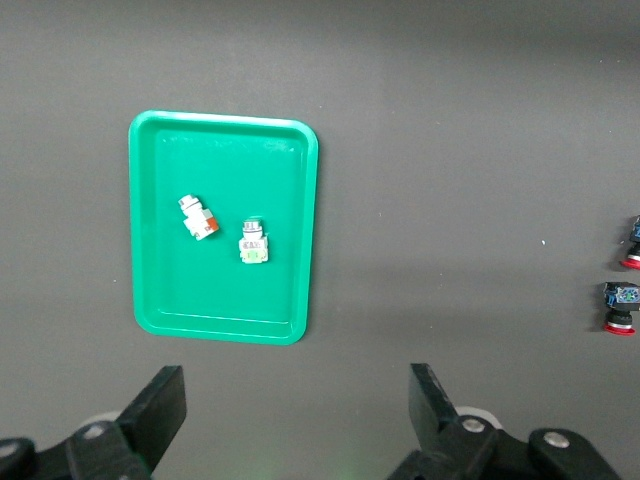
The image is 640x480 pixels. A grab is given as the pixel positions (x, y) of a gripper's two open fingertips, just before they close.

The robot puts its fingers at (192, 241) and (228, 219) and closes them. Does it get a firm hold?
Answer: Yes

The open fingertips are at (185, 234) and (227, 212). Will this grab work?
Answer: Yes

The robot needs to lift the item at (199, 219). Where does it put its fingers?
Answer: [[183, 190], [220, 237]]

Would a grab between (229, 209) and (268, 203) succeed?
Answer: No

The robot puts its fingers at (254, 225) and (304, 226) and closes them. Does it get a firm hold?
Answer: No

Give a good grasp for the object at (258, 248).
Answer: [[235, 239], [274, 238]]

